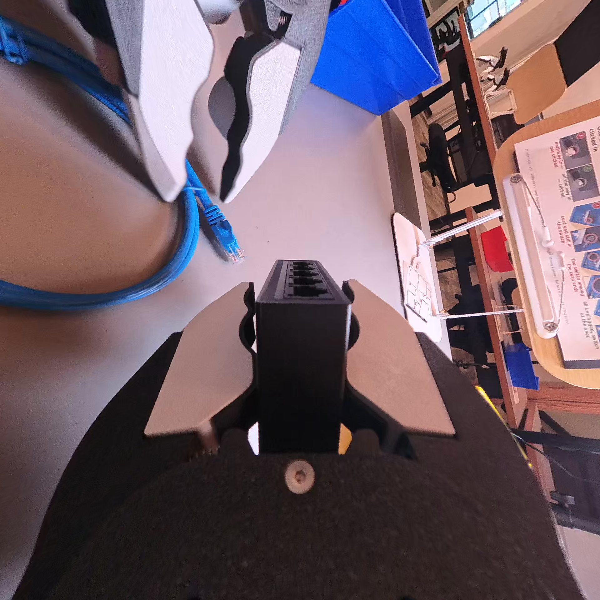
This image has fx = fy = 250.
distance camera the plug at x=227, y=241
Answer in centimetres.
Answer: About 16.7 centimetres from the camera.
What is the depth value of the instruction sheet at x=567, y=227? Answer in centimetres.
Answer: Around 30.7 centimetres.
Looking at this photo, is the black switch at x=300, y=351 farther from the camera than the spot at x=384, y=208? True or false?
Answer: false
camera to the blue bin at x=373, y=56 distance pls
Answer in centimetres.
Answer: It's roughly 28.7 centimetres from the lens.
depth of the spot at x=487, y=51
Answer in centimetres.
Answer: Around 361.8 centimetres.
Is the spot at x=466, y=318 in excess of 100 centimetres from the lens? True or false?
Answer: true
